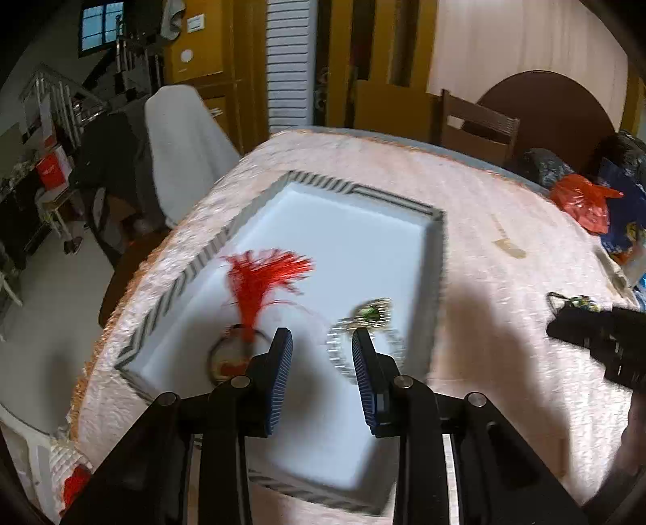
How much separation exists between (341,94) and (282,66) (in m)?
0.30

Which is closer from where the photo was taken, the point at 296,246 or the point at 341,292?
the point at 341,292

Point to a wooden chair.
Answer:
[477, 125]

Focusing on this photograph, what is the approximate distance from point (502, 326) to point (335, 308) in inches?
7.54

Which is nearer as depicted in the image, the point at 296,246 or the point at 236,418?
the point at 236,418

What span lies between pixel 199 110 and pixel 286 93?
460mm

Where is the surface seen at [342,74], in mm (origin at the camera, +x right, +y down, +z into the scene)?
(80, -838, 808)

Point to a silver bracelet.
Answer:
(371,315)

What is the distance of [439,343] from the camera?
0.687 feet

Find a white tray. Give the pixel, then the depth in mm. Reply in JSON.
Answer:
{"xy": [355, 242], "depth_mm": 291}

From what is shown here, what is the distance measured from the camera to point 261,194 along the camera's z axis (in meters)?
0.29

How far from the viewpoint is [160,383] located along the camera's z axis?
0.542 feet

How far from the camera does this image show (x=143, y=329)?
6.62 inches

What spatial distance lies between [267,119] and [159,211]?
0.68 m

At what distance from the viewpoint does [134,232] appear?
2.557ft

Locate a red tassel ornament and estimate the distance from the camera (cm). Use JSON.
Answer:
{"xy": [263, 279], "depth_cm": 24.6}

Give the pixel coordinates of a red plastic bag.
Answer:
(586,198)

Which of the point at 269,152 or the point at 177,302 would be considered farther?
the point at 269,152

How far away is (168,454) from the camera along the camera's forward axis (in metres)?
0.04

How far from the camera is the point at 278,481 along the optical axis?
0.13 m

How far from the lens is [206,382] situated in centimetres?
17.3

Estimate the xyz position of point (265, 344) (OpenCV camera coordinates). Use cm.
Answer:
(-4.9, 6.2, 20.2)
